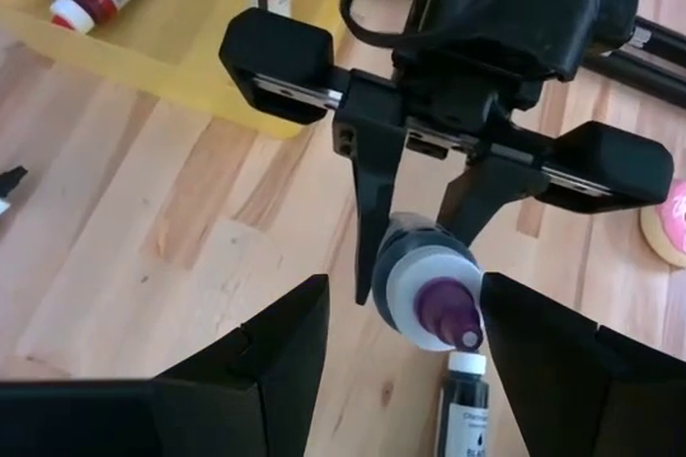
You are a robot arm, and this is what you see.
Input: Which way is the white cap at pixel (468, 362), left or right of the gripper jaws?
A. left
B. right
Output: B
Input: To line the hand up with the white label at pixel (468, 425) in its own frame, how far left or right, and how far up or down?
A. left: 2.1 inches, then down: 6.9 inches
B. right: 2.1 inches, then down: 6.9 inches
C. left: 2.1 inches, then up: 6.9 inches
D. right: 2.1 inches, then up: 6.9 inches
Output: B
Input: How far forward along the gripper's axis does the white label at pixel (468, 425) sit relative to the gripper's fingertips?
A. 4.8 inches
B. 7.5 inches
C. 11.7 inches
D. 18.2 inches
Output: A
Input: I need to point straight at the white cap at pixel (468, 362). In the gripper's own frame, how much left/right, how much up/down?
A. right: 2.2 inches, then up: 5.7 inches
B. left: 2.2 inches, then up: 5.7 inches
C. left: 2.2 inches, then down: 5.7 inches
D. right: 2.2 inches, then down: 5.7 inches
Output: D
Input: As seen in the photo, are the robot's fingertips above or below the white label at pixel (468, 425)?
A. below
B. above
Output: B
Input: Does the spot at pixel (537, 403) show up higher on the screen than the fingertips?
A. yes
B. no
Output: B
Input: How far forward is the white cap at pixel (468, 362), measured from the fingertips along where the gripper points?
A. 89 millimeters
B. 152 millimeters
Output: B
